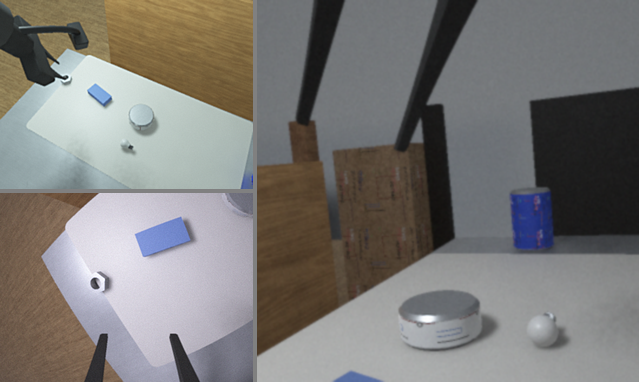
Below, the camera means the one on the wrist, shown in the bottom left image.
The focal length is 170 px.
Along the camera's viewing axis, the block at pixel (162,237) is 0.270 m out.
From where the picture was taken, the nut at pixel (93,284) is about 0.342 m away.
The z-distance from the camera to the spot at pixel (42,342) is 1.655 m.
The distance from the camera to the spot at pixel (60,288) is 0.386 m.
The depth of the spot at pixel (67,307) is 1.436 m.
